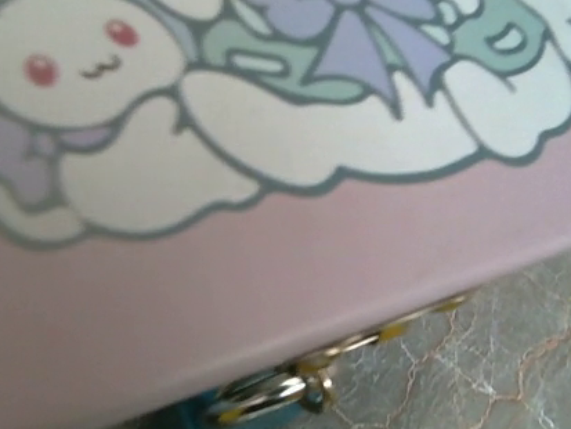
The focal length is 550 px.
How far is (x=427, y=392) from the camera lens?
0.414 ft

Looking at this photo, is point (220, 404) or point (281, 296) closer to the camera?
point (281, 296)

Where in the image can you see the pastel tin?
(219, 202)

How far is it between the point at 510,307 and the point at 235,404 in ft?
0.324

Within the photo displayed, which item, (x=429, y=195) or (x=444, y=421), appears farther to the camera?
(x=444, y=421)

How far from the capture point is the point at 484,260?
0.045 m

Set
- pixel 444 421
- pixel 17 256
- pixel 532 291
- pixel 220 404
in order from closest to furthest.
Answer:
pixel 17 256, pixel 220 404, pixel 444 421, pixel 532 291

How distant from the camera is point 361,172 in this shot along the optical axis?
0.043 metres

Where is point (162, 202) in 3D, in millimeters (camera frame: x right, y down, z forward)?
(-8, -1, 35)

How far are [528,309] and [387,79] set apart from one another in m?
0.122

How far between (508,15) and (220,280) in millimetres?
43

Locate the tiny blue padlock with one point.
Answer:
(201, 424)

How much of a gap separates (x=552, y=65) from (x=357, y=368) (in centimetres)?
8.0

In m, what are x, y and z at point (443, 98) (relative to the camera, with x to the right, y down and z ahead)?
(0.014, -0.010, 0.050)

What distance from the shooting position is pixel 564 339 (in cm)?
15.1

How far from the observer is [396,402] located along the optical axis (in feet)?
0.399

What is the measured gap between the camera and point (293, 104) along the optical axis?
0.042 m

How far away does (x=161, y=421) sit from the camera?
0.099 metres

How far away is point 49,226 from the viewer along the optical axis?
1.25 inches
